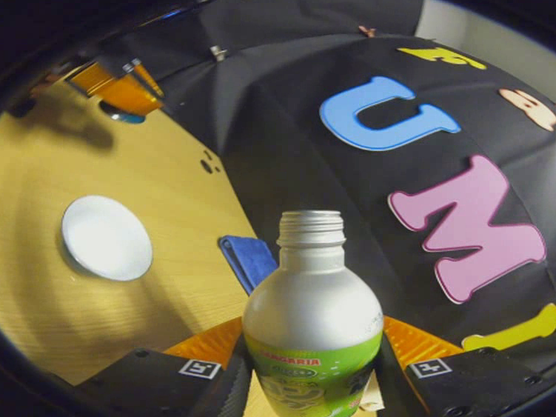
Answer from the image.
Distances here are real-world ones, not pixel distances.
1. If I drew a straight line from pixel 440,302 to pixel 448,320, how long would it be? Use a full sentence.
The distance separating pixel 440,302 and pixel 448,320 is roughly 5.6 cm.
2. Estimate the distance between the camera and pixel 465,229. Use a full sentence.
In this image, the depth of pixel 465,229 is roughly 37.7 cm.
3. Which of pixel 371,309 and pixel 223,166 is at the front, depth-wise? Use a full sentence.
Weighing pixel 371,309 against pixel 223,166 for camera distance, the nearer is pixel 371,309.
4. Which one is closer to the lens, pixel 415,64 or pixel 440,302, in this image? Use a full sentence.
Weighing pixel 415,64 against pixel 440,302 for camera distance, the nearer is pixel 440,302.
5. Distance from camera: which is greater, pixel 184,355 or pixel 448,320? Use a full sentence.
Between pixel 184,355 and pixel 448,320, the object deeper in the scene is pixel 448,320.
